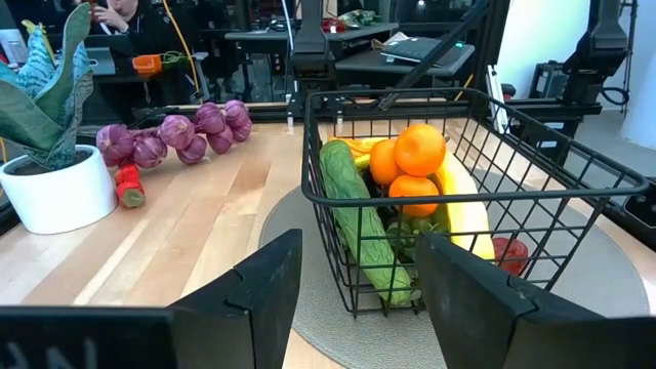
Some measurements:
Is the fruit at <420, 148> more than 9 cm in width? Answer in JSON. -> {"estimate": false}
